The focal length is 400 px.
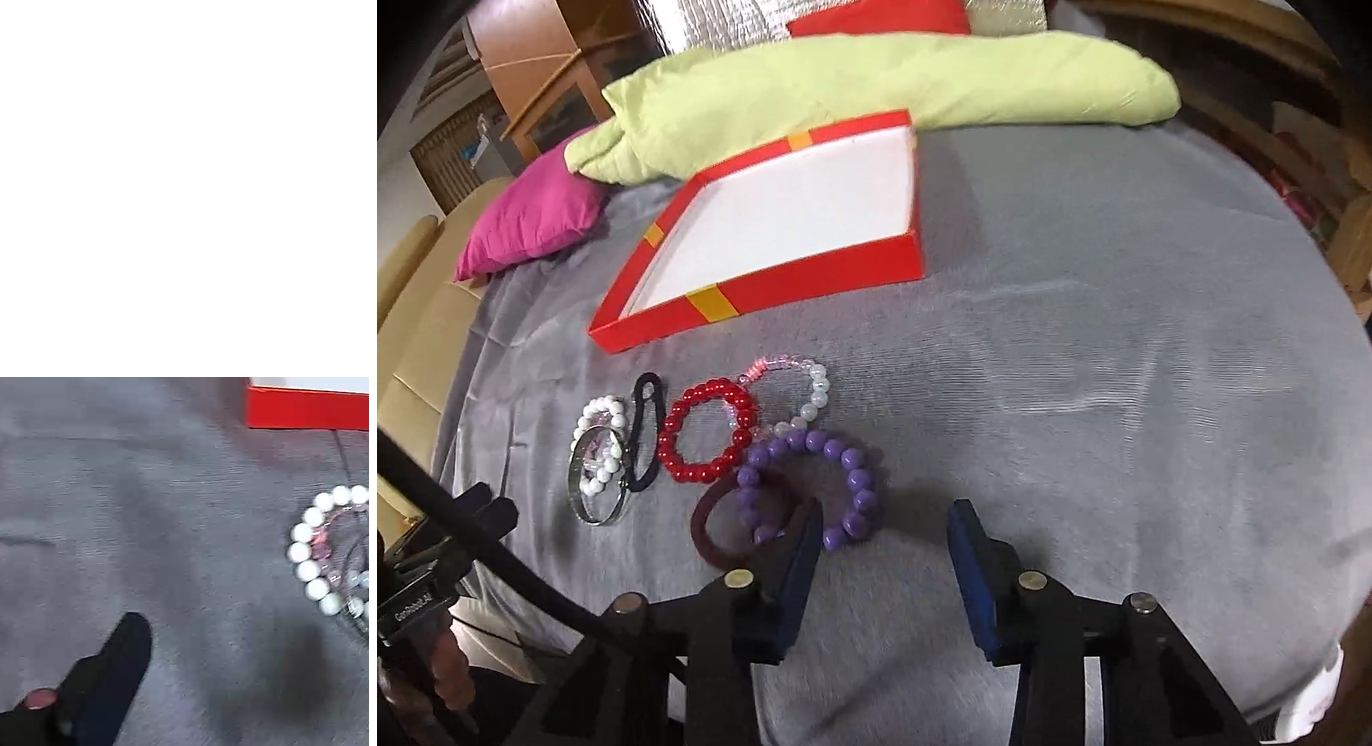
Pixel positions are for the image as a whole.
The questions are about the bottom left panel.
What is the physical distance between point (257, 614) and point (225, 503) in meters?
0.058

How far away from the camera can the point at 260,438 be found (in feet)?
0.702

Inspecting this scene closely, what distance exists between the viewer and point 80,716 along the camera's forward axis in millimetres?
74

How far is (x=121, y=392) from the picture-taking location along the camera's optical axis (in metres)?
0.244

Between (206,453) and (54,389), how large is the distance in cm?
12.9

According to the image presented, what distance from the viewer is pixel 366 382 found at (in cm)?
23.1

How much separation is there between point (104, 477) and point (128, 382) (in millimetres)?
86

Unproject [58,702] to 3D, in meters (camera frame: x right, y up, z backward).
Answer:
(-0.028, -0.030, -0.079)

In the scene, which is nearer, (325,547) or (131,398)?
(325,547)

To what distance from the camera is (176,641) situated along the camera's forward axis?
16.5cm

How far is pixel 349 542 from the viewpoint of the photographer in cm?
17.8

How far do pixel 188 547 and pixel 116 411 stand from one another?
0.109 metres

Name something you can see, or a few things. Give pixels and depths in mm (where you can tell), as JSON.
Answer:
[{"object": "grey cloth", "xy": [56, 469], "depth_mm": 213}, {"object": "white bead bracelet", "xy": [317, 547]}]

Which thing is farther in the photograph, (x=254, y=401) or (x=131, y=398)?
(x=131, y=398)

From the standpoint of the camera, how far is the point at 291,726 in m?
0.147

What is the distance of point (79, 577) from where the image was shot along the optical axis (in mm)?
181

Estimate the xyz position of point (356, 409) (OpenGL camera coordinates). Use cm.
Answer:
(9.6, 8.7, -20.0)

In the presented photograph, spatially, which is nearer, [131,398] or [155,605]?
[155,605]
